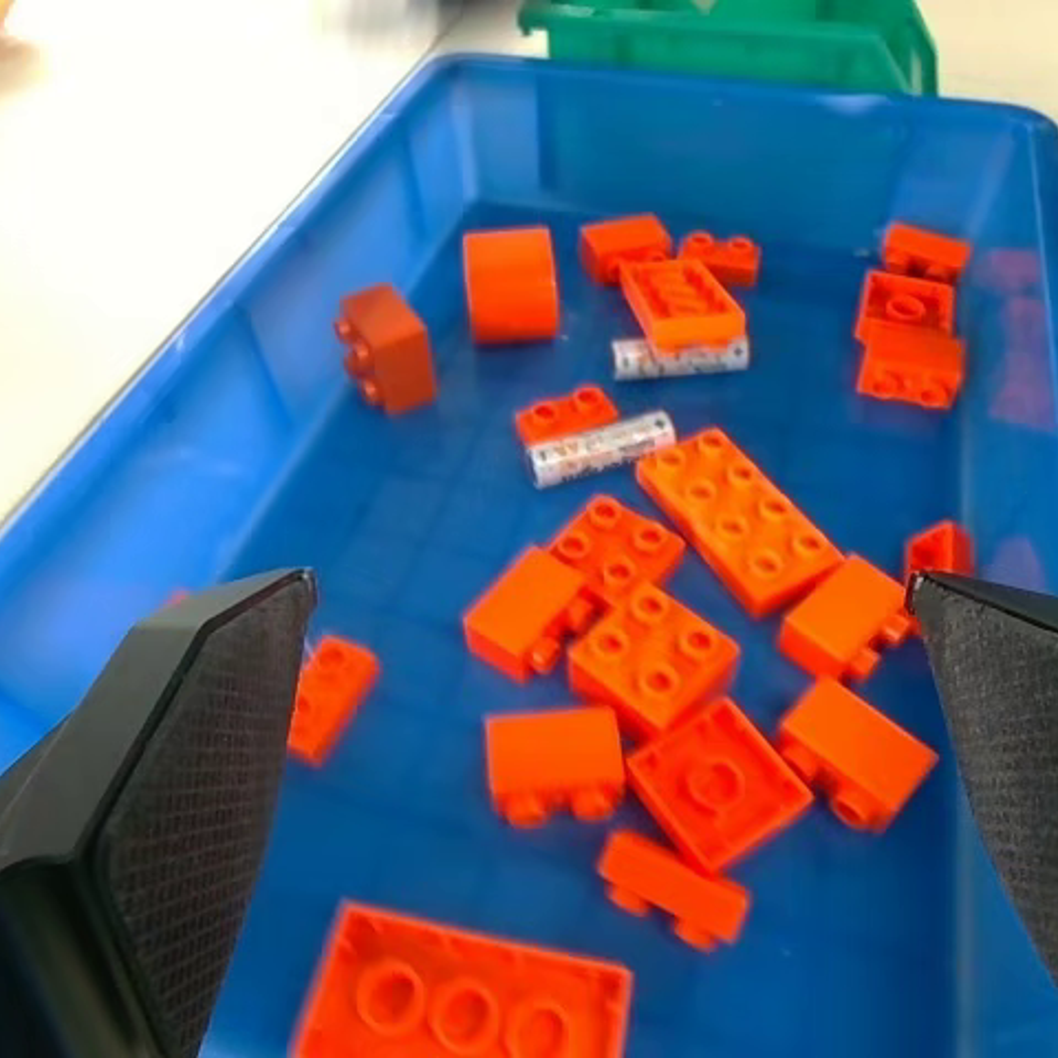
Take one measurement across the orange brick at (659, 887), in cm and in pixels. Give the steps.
Actual size ≈ 2.9 cm
Edge pixels: (601, 858), (739, 927)
Size in pixels = sqrt((739 - 601)^2 + (927 - 858)^2) = 154 px
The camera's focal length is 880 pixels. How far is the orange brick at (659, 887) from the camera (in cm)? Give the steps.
Depth = focal length * actual size / size in pixels = 880 * 2.9 / 154 = 16.6 cm
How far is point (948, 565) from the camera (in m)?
0.225
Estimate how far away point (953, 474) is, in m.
0.256
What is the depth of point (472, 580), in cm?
24.0
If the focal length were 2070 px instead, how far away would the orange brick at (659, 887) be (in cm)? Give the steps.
Depth = focal length * actual size / size in pixels = 2070 * 2.9 / 154 = 39.0 cm
